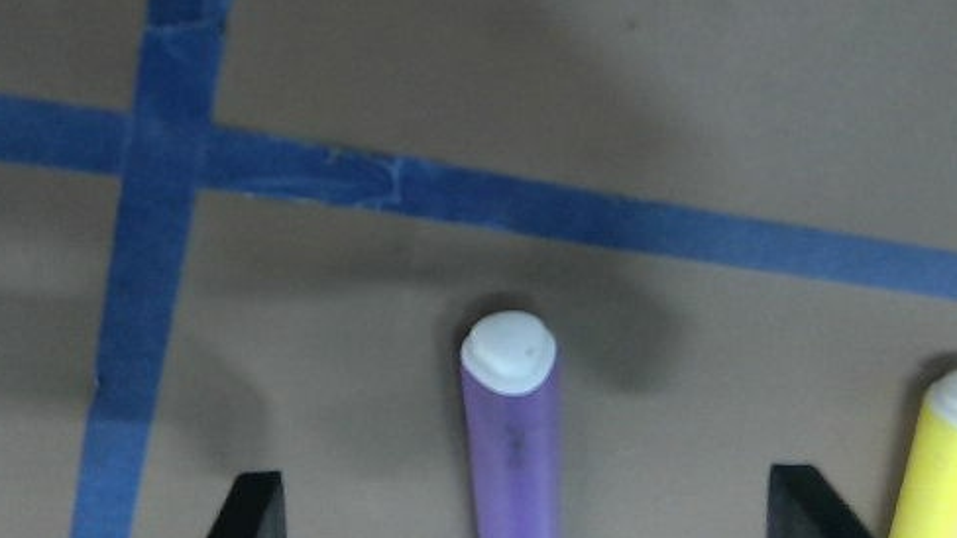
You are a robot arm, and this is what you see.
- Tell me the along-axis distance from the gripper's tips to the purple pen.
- 1.0cm
